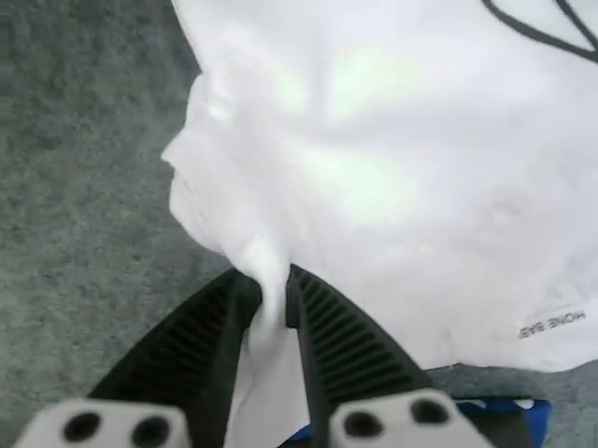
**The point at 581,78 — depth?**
Approx. 15.6 cm

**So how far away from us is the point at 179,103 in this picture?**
Approx. 15.4 cm

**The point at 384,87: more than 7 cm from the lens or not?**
Yes

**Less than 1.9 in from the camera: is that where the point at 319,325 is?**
No

